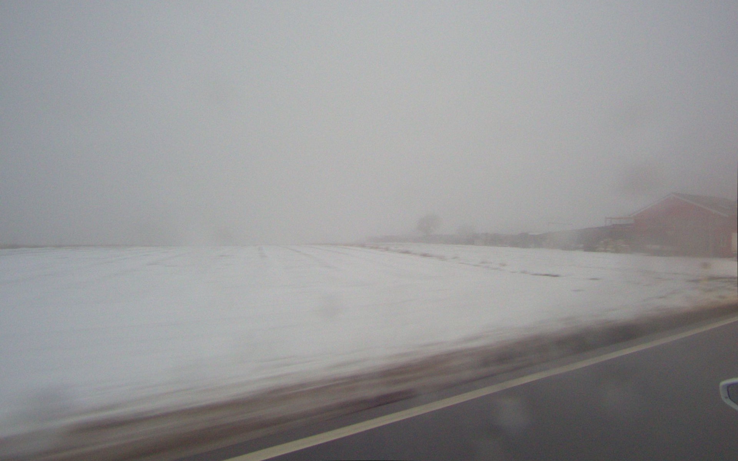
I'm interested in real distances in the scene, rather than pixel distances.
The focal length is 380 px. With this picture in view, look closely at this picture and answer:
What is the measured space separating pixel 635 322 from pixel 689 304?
2.69m

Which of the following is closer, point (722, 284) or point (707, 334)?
point (707, 334)

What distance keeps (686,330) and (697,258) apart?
5.51 m

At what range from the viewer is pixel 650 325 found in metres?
6.30

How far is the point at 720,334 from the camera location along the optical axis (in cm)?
583

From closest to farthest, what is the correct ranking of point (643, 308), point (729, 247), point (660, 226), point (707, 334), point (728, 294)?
1. point (707, 334)
2. point (643, 308)
3. point (728, 294)
4. point (729, 247)
5. point (660, 226)

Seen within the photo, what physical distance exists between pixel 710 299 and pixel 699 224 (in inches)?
1769

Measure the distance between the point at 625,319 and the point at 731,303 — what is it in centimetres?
416

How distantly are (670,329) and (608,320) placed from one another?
0.89 meters

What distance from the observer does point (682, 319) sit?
6.89 meters

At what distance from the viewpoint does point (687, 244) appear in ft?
144

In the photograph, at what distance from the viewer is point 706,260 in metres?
9.94

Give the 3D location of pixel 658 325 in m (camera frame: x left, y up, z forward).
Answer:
(-4.89, -1.52, 6.45)

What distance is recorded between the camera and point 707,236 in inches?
1650

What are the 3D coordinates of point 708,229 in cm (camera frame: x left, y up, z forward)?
(-3720, 46, 4182)

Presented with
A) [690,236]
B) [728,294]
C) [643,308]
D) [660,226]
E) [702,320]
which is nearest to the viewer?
[702,320]

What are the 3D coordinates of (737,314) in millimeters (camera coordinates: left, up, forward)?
(-7098, -1514, 7336)

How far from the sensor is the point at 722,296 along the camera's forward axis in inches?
361

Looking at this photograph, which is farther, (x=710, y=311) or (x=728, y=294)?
(x=728, y=294)

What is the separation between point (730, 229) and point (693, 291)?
37.3m

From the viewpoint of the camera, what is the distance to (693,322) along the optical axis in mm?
6694

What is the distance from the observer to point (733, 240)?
35875mm

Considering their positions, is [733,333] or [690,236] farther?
[690,236]
